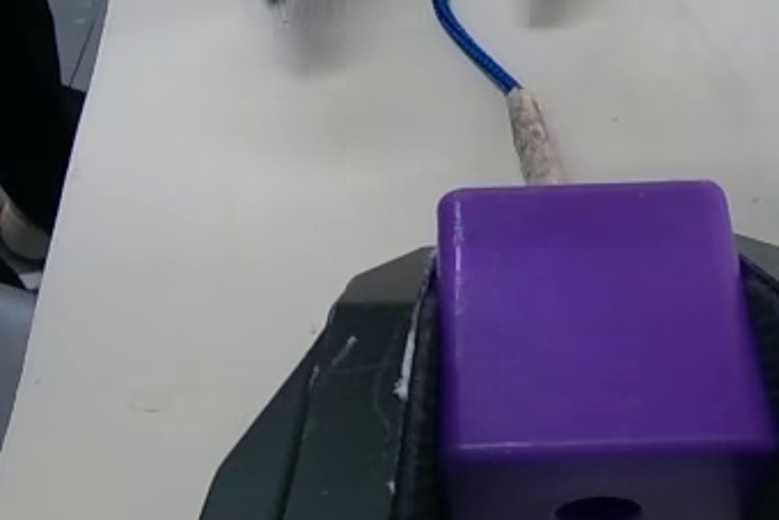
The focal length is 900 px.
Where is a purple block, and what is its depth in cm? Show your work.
Location: (599, 363)
Endpoints: (445, 385), (758, 372)
Apparent size = √((758 - 445)² + (385 - 372)²) = 313 px
True size ≈ 2.6 cm
Depth = focal length · true size / apparent size = 900 · 2.6 / 313 = 7.5 cm
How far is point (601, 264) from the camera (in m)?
0.082
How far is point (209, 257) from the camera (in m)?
0.123
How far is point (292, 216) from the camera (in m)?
0.126
